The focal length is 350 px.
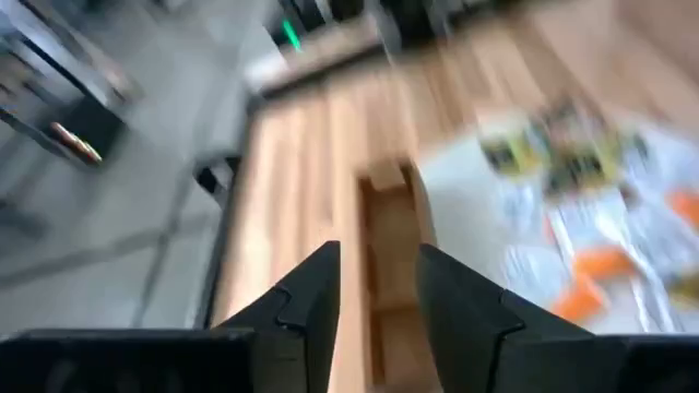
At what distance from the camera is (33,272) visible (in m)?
2.655

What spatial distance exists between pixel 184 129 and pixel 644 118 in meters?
3.151

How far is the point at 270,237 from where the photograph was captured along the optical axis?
53.2cm

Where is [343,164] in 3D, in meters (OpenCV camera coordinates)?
(-0.014, -0.055, 0.558)

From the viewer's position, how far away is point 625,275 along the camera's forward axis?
30.4cm

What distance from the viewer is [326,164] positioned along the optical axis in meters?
0.575

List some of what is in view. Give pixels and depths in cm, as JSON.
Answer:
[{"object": "tray", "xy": [384, 179], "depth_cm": 44.3}, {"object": "tea packets", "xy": [578, 207], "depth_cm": 35.2}]

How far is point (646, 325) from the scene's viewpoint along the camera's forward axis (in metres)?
0.279

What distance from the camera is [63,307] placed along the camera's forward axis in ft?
7.286

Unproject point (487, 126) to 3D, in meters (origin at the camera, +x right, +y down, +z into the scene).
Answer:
(0.185, -0.100, 0.481)

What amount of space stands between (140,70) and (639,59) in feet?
16.750

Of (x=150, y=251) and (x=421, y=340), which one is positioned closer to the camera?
(x=421, y=340)

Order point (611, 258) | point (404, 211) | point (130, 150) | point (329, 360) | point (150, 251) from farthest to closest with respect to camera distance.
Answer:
point (130, 150) > point (150, 251) > point (404, 211) > point (611, 258) > point (329, 360)

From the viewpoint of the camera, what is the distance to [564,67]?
484 millimetres

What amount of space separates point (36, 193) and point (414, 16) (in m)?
4.385

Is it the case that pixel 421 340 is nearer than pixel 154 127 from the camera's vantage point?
Yes

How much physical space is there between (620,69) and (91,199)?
11.815 feet

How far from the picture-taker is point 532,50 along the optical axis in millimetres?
527
